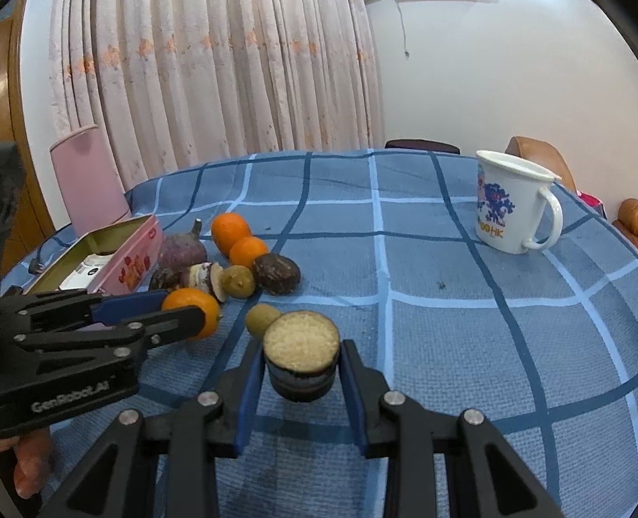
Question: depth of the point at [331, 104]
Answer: Roughly 1.816 meters from the viewpoint.

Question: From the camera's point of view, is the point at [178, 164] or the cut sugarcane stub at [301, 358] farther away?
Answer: The point at [178, 164] is further.

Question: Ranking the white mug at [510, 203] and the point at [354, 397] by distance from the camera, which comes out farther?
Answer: The white mug at [510, 203], it's more distant.

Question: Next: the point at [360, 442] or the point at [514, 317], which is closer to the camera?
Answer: That would be the point at [360, 442].

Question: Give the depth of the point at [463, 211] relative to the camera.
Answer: Somewhere near 0.326 meters.

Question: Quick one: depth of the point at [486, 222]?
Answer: It's 0.254 meters away.

